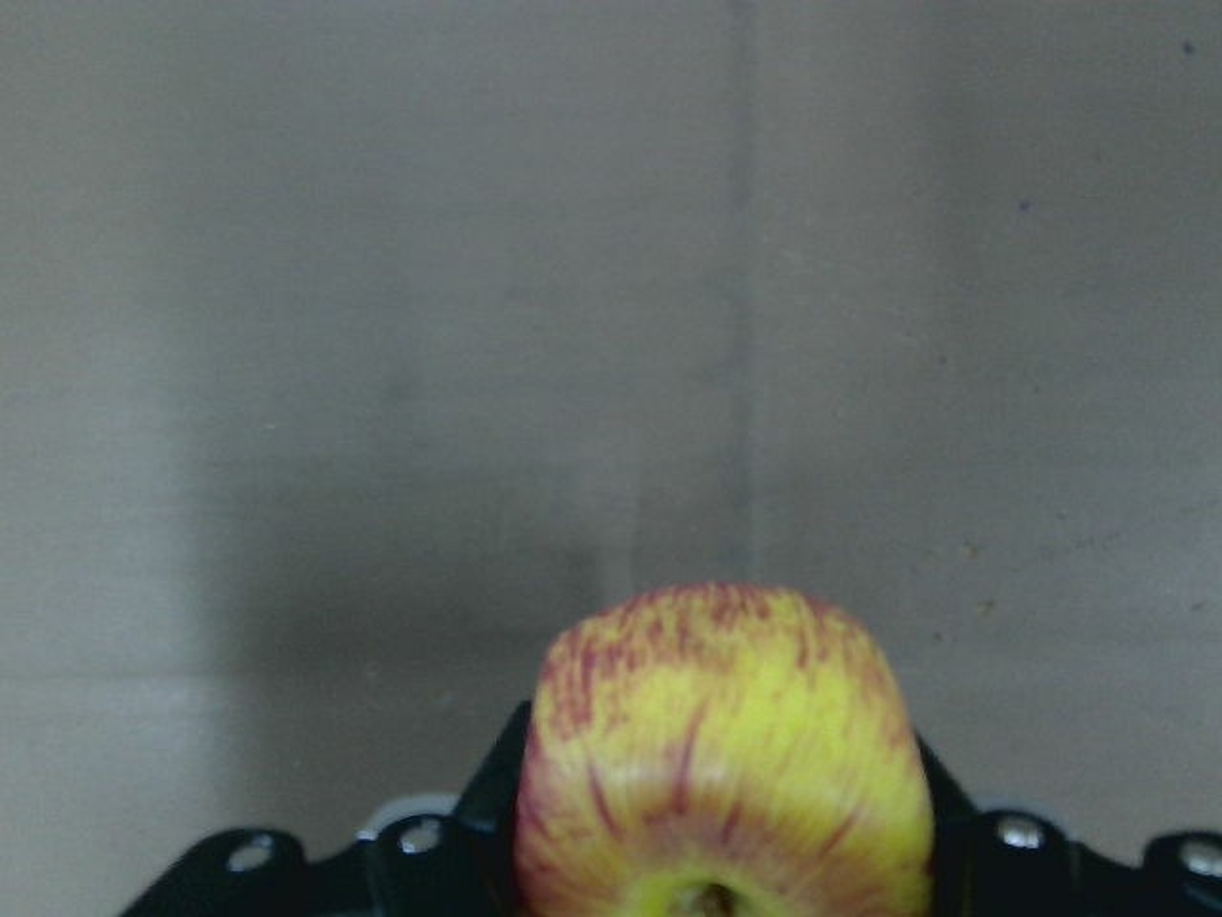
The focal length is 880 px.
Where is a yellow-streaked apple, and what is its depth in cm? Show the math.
Location: (722, 759)
Endpoints: (526, 749), (917, 749)
Apparent size = 917 - 526 = 391 px
Physical size ≈ 5.2 cm
Depth = focal length * physical size / apparent size = 880 * 5.2 / 391 = 11.7 cm
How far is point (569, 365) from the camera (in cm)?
18.5
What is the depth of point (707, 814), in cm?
10.8
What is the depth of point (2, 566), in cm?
18.6
